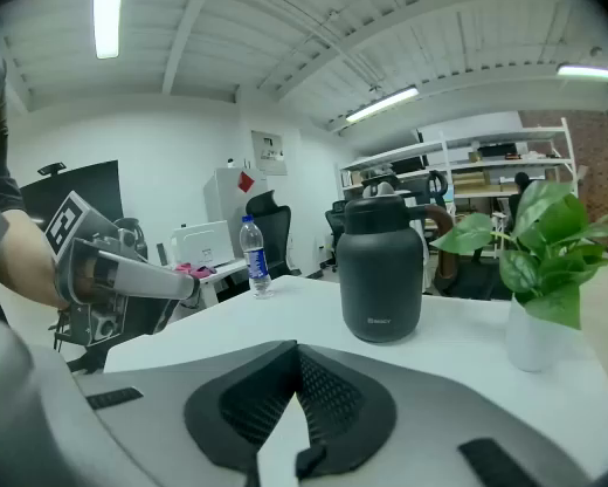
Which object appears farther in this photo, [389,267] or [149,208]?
[149,208]

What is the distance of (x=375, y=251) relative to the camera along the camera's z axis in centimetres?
22.5

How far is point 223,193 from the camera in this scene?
142.2 centimetres

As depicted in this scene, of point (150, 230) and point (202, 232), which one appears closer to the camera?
point (202, 232)

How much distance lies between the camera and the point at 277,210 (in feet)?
4.399

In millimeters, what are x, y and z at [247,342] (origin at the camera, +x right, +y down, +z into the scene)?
(-106, 184, 293)

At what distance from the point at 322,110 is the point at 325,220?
2.027 metres

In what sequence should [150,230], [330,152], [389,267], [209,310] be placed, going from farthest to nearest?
[330,152]
[150,230]
[209,310]
[389,267]

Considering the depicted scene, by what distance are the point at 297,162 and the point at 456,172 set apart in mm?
2503

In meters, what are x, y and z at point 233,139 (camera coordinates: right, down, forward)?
(-0.848, -1.264, 1.904)

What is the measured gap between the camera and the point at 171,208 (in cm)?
147.5

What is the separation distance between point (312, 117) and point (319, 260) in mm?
2608

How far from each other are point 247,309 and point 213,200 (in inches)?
54.74

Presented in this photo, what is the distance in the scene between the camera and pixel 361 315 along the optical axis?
249mm

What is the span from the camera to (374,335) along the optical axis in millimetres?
240

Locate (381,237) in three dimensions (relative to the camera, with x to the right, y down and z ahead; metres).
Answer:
(0.104, -0.009, 0.226)

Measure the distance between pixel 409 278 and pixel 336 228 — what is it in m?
2.567

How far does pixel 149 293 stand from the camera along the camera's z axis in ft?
0.395

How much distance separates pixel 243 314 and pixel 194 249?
65.6 centimetres

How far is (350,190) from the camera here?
3441 mm

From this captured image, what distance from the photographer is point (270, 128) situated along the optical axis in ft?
7.252

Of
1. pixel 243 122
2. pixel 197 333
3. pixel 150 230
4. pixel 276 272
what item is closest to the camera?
pixel 197 333

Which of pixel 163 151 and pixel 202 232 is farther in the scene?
pixel 163 151
